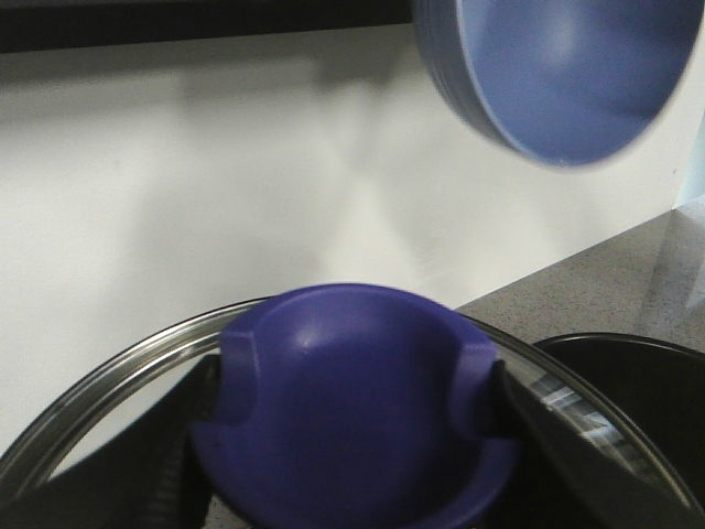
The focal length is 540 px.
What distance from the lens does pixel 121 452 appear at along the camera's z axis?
0.081 meters

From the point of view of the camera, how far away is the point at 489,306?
1.900 feet

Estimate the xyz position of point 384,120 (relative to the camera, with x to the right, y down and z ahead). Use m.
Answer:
(0.025, -0.096, 0.426)

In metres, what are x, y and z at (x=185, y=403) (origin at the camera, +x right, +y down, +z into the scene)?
(-0.030, 0.029, 0.097)

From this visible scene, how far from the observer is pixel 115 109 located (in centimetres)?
30.6

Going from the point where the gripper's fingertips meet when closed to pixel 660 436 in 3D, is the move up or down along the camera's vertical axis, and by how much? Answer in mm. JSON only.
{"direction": "down", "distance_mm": 86}

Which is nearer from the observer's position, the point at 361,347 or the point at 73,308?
the point at 361,347

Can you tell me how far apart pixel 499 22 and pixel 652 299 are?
437mm

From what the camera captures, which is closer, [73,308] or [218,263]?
[73,308]

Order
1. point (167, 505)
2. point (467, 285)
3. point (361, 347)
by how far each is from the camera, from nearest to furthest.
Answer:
point (167, 505) → point (361, 347) → point (467, 285)

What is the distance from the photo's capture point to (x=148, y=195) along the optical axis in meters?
0.336

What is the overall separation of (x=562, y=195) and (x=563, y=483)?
580 mm

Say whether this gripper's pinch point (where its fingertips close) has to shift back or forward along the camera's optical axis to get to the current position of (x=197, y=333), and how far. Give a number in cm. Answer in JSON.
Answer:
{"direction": "forward", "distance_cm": 6.6}

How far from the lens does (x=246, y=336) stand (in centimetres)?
10.7

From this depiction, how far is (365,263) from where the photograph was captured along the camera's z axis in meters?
0.474

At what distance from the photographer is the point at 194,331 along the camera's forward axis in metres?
0.182

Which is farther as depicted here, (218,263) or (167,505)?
(218,263)

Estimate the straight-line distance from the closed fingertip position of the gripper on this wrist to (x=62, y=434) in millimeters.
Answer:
92

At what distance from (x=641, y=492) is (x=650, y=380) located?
0.956 ft

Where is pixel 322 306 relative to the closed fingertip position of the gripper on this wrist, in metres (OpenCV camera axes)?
(-0.006, -0.019, 0.003)

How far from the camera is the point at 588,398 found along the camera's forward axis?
228mm

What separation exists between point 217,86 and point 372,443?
28.2 cm

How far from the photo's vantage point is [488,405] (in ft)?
0.353

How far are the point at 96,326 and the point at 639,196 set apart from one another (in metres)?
0.673

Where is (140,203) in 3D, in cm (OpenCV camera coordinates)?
(-13.1, -2.4, 33.5)

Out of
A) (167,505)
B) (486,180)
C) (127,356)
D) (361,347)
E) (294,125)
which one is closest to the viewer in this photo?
(167,505)

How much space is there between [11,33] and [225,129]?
5.72 inches
